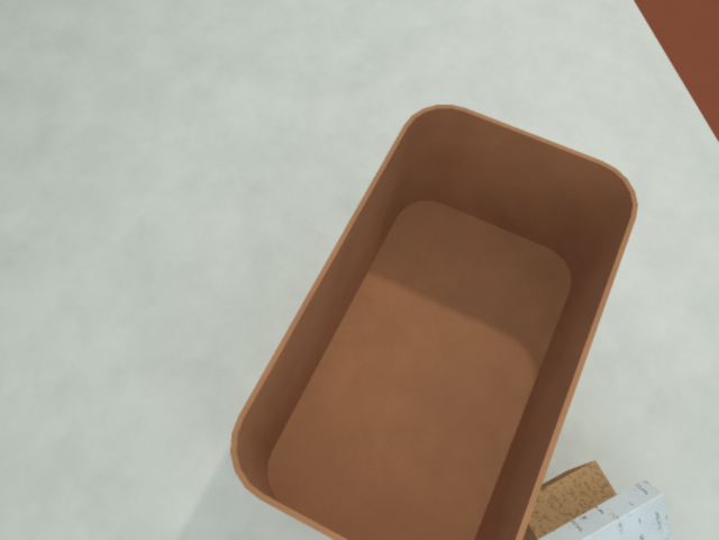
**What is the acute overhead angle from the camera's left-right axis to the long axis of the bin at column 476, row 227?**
About 64°

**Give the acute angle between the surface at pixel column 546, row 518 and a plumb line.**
About 90°

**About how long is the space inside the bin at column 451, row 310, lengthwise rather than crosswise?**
About 38 cm

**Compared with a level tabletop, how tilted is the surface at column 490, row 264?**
About 0°

